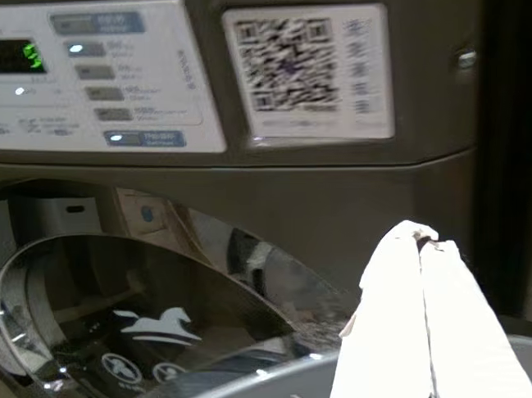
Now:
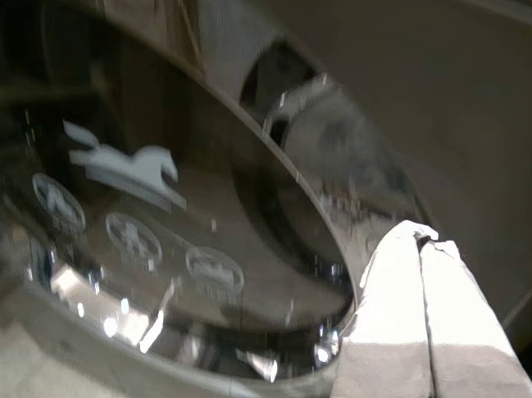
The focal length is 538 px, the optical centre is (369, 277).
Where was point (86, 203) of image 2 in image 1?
[140, 363]
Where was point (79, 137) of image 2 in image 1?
[124, 315]
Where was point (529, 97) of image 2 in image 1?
[344, 206]
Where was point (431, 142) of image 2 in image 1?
[313, 247]
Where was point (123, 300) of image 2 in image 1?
out of view
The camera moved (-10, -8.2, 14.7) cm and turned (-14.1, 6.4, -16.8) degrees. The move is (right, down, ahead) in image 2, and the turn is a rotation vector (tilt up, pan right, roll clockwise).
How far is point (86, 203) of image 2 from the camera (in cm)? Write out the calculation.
Same point in image 1: (140, 363)
Lens distortion: small
With the camera's turn undone = (140, 363) rotated by (14.1, -6.4, 16.8) degrees = (67, 149)
Parallax in y = 149 - 203 = -54 px
Pixels from centre = 149 - 277 = -128 px
Depth = (focal length · move down - pixels from centre · move ahead) / parallax = (538 · (-8.2) - (-128) · 14.7) / (-54) = (-4411.6 - (-1881.6)) / (-54) = -2530 / (-54) = 46.9 cm
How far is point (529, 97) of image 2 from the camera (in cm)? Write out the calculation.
Same point in image 1: (344, 206)
Lens distortion: small
With the camera's turn undone = (344, 206) rotated by (14.1, -6.4, 16.8) degrees = (324, 50)
Parallax in x = 324 - 529 = -205 px
Pixels from centre = 324 - 369 = -45 px
Depth = (focal length · move right - pixels from centre · move ahead) / parallax = (538 · (-10) - (-45) · 14.7) / (-205) = (-5380 - (-661.5)) / (-205) = -4718.5 / (-205) = 23.0 cm
